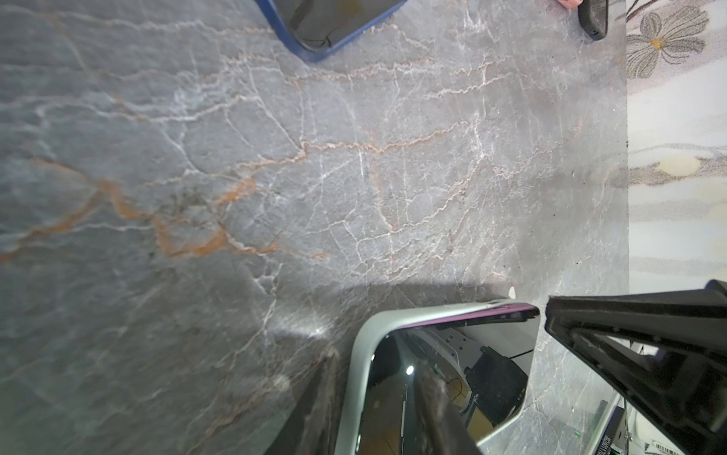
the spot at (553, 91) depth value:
231 mm.
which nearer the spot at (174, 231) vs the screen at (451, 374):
The spot at (174, 231).
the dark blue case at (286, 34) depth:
84 mm.
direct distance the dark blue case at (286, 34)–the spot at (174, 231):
67 mm.
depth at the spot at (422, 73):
128 mm.
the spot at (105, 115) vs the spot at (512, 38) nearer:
The spot at (105, 115).
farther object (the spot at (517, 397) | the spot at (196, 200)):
The spot at (517, 397).
